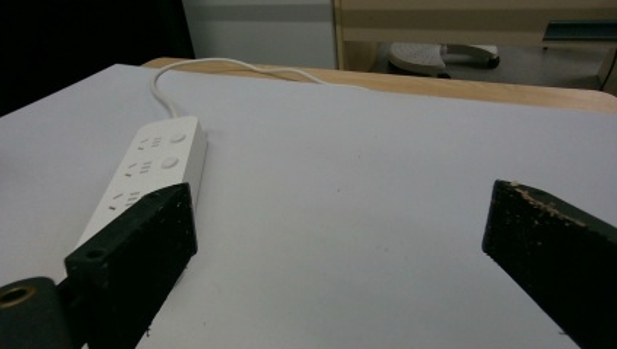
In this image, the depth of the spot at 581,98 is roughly 38.4 centimeters.
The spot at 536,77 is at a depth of 161.5 centimeters.
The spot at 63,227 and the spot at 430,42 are 145.8 centimeters apart.
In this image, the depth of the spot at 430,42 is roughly 136.8 centimeters.
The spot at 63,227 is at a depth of 28.3 centimeters.
